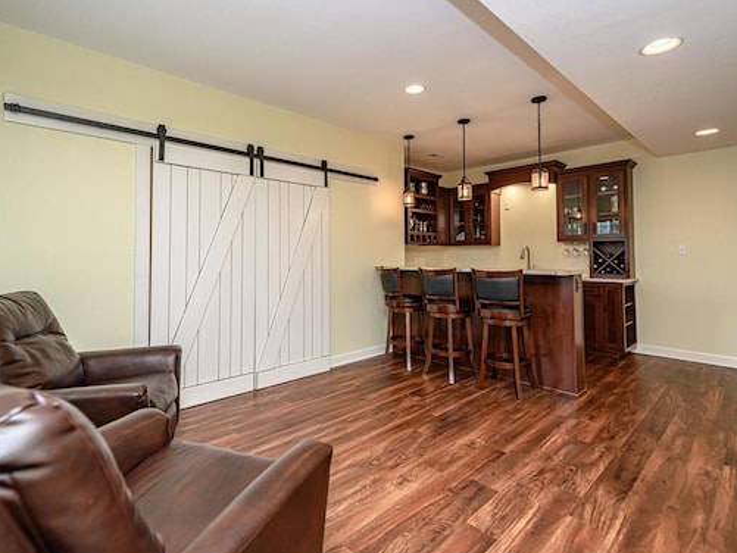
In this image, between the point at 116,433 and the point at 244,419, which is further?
the point at 244,419

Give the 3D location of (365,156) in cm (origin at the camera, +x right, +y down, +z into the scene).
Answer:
(-5, -138, 467)

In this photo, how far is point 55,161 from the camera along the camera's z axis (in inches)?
101

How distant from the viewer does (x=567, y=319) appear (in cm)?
354

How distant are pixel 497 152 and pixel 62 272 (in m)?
5.07

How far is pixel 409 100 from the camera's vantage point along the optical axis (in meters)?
3.69

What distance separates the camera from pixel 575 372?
3.50 meters

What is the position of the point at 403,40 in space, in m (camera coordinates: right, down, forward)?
(0.22, -1.54, 2.66)

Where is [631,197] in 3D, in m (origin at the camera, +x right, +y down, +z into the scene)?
(3.17, -0.95, 5.08)

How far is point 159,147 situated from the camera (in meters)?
3.01

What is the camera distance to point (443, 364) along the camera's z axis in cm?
452

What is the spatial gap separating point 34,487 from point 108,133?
9.68 ft

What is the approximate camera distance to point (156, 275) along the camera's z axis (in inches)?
120

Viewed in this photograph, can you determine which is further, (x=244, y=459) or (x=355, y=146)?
(x=355, y=146)

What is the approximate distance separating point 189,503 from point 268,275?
2.74 metres

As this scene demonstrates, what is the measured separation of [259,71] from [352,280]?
2.30 meters

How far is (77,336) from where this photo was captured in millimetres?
2679

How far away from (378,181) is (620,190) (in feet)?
9.38

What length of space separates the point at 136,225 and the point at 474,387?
3082mm

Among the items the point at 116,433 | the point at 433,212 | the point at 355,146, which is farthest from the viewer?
the point at 433,212

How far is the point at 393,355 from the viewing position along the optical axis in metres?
4.89

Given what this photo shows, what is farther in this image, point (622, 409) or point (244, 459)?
point (622, 409)

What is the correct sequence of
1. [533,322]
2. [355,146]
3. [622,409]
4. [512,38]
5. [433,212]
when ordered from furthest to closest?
[433,212] → [355,146] → [533,322] → [622,409] → [512,38]
